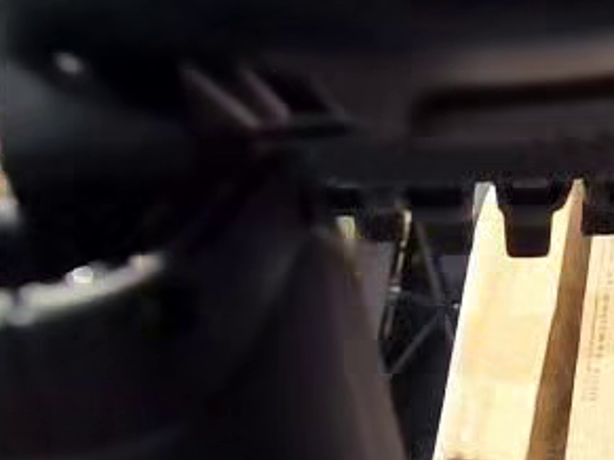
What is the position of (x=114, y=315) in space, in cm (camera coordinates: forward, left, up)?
(4.9, 1.3, -0.6)

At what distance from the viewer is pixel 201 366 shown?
2.02 inches

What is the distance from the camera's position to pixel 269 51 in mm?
54

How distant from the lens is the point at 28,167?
61 mm

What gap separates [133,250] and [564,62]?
0.039m

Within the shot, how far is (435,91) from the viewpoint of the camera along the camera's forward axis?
0.056m

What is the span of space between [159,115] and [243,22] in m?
0.011

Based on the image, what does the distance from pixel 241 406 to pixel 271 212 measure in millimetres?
17

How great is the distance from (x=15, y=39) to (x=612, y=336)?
0.241m

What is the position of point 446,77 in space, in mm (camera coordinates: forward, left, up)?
(54, -12, 13)

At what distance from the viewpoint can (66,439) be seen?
0.163 feet

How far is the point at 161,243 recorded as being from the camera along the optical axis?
0.177 feet

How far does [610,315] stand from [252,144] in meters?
0.230

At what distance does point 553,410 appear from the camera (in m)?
0.269

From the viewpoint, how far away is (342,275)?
6.3 cm

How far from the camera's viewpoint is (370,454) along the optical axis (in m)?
0.062

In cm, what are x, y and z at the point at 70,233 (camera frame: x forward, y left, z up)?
(6.0, 2.0, -0.1)
